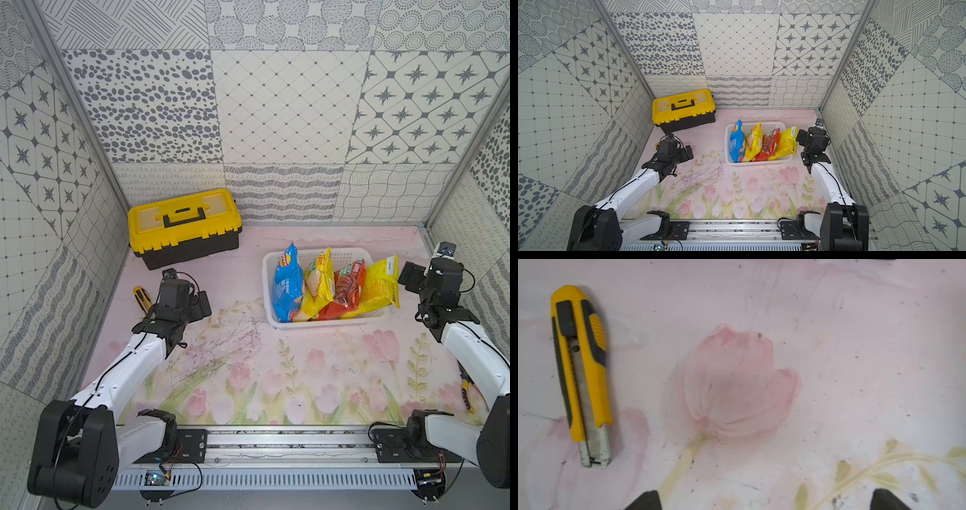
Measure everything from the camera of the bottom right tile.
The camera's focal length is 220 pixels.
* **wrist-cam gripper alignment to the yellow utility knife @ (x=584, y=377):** 151 mm left, 4 mm up.
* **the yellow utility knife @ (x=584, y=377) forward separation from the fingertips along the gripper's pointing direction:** 105 mm.
